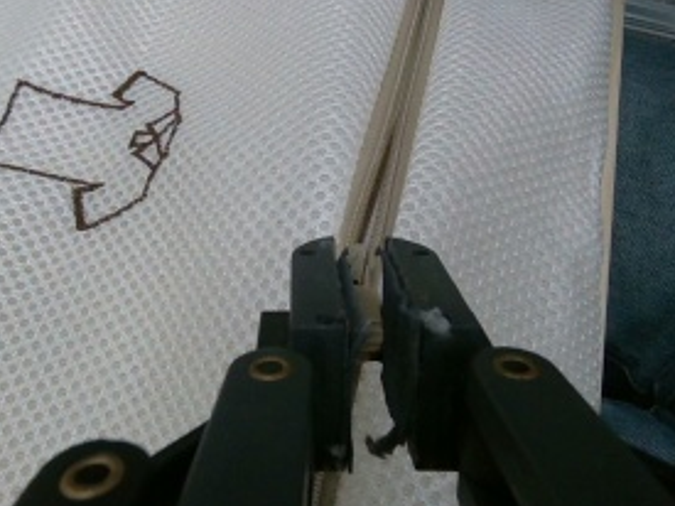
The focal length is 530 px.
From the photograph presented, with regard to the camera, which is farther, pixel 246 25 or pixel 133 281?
pixel 246 25

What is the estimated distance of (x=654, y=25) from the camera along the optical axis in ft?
3.895

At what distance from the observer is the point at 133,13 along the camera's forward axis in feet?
0.667

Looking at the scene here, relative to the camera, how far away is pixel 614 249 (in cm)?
27.0

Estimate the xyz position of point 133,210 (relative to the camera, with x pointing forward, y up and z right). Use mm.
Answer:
(168, 14, -65)

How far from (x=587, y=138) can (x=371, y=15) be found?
9.4cm

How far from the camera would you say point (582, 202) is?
0.185 metres

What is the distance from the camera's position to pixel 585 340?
16.3 centimetres

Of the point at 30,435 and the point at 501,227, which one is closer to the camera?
the point at 30,435

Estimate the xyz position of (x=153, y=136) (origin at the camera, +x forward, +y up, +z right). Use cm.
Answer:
(18.0, 4.0, -6.3)

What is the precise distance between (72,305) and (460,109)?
0.472 feet

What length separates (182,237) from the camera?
0.165 meters

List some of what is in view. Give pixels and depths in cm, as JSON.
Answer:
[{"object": "zipper", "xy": [398, 111], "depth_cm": 18.8}]

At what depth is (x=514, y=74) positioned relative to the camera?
0.643 ft

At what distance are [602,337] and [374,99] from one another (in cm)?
10.9

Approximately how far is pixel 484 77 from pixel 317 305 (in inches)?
5.65

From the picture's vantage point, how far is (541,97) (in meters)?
0.195

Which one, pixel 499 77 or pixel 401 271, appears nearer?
pixel 401 271
